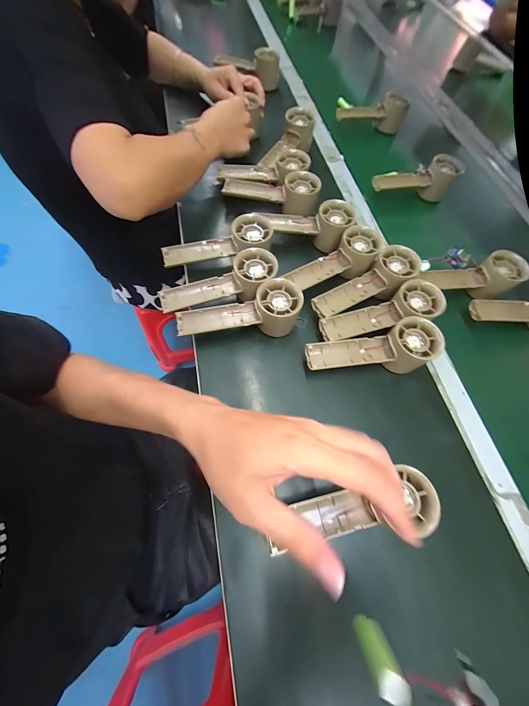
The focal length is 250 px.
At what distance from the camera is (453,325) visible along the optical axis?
423 millimetres

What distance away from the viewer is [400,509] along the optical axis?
13.8 cm

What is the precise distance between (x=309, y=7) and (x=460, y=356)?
3.975 feet

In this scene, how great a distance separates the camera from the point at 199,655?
0.725 meters

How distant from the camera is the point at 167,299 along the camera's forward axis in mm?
335

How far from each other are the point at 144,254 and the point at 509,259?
2.238ft

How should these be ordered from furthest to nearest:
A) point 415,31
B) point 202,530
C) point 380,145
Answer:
point 415,31 > point 380,145 > point 202,530

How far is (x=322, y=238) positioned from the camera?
15.65 inches

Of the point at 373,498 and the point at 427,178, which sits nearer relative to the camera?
the point at 373,498

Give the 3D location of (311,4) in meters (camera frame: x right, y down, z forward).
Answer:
(0.154, -1.154, 0.840)

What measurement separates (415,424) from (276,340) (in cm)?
20.7

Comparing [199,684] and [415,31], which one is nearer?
[199,684]

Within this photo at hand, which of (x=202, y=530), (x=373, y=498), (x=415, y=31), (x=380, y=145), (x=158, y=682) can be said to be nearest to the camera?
(x=373, y=498)

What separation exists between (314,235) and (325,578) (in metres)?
0.413

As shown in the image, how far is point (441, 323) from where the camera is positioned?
43.1cm

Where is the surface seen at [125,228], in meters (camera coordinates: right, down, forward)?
(-0.286, -0.257, 0.523)

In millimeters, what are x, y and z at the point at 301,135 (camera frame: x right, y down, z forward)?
(72, -420, 491)

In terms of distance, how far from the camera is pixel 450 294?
1.346 ft

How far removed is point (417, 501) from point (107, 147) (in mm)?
482

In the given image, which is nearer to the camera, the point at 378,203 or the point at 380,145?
the point at 378,203

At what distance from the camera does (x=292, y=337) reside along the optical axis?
354mm

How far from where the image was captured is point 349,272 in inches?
14.85

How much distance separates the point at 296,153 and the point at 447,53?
1791 mm
